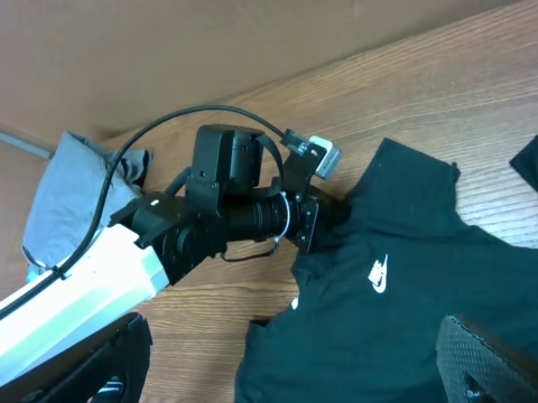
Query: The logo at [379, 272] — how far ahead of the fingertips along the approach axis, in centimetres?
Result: 31.6 centimetres
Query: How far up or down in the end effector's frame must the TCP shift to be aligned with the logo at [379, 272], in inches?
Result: down: 8.2 inches
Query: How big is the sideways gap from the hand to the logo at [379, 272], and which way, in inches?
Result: right: 4.3 inches
